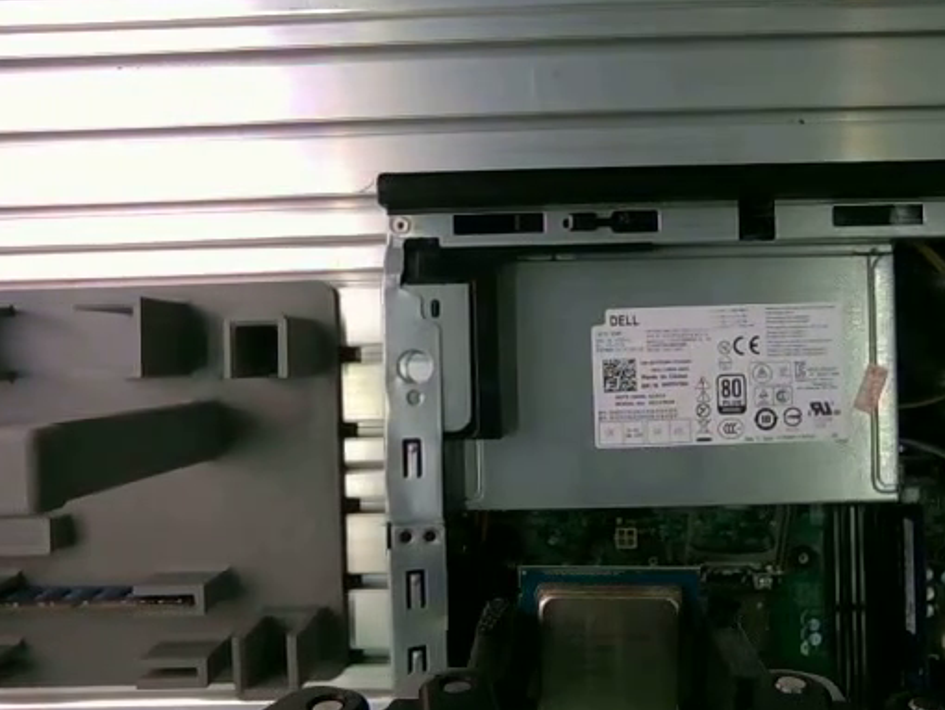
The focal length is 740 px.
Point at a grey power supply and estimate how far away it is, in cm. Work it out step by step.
Location: (680, 379)
Edge pixels: (513, 380), (867, 372)
Size in the image = √((867 - 513)² + (380 - 372)²) = 354 px
Actual size ≈ 10.9 cm
Distance = focal length × actual size / size in the image = 740 × 10.9 / 354 = 22.8 cm
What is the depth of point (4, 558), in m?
0.38
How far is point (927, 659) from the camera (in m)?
0.33
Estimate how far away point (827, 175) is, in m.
0.21
